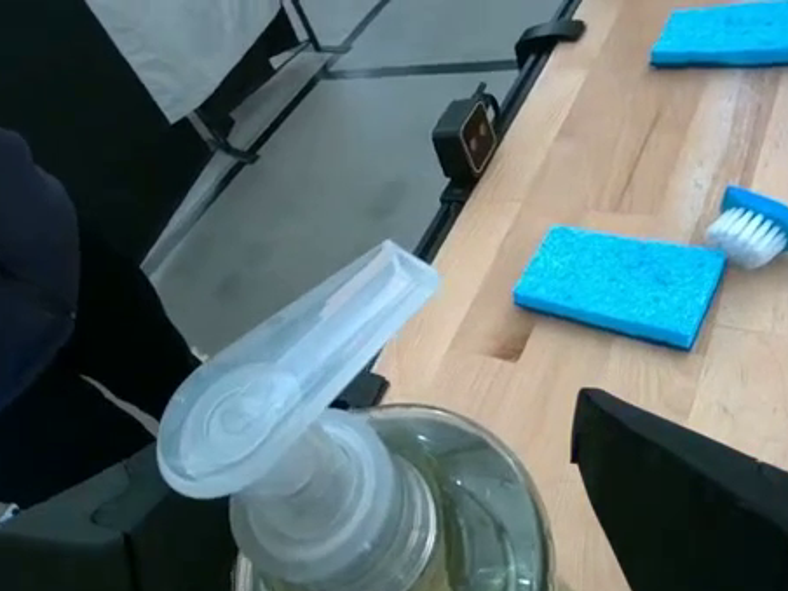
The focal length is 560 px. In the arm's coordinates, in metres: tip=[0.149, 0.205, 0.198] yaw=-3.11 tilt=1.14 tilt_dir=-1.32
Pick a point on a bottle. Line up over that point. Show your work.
Bottle: pixel (391, 523)
Spot straight below the gripper: (418, 422)
Gap right in the picture ≈ -0.001 m
Gap up in the picture ≈ -0.026 m
Picture right, in the arm's axes = (cos(yaw), sin(yaw)) = (cos(-3.11), sin(-3.11)) = (-1.000, -0.032)
Picture up, in the arm's axes = (-sin(yaw), cos(yaw)) = (0.032, -1.000)
Move = gap right × picture right + gap up × picture up = -0.001 × (-1.000, -0.032) + (-0.026) × (0.032, -1.000) = (0.000, 0.026) m
Target = tip + move = (0.149, 0.205) + (0.000, 0.026) = (0.149, 0.231) m
Length of the move = √(0.000² + 0.026²) = 0.026 m
Lined up already (within 0.02 m)? 0.026 ≥ 0.02, so no
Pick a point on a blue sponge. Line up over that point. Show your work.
Blue sponge: pixel (630, 286)
Spot straight below the gripper: (418, 422)
Gap right in the picture ≈ 0.076 m
Gap up in the picture ≈ 0.169 m
Picture right, in the arm's axes = (cos(yaw), sin(yaw)) = (cos(-3.11), sin(-3.11)) = (-1.000, -0.032)
Picture up, in the arm's axes = (-sin(yaw), cos(yaw)) = (0.032, -1.000)
Move = gap right × picture right + gap up × picture up = 0.076 × (-1.000, -0.032) + 0.169 × (0.032, -1.000) = (-0.071, -0.171) m
Target = tip + move = (0.149, 0.205) + (-0.071, -0.171) = (0.078, 0.034) m
Length of the move = √((-0.071)² + (-0.171)²) = 0.185 m
Lined up already (within 0.02 m)? 0.185 ≥ 0.02, so no
